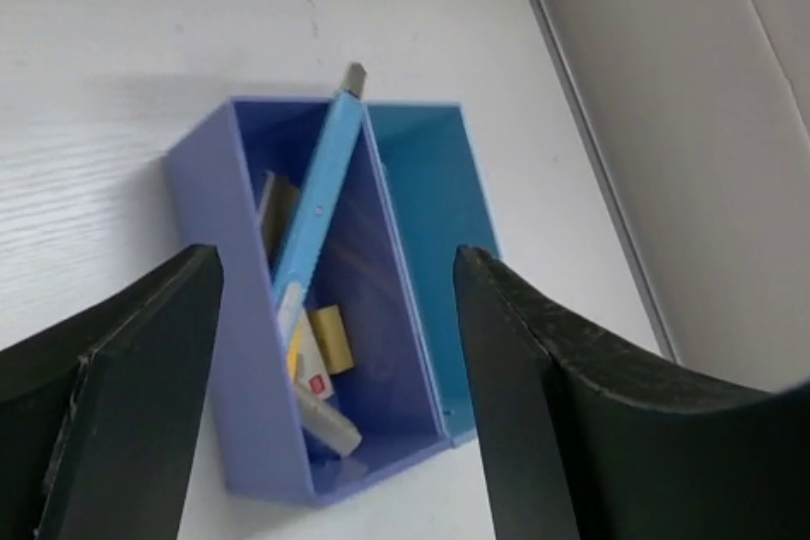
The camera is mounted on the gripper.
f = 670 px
the light blue pen from gripper fingertips (mm) ... 158
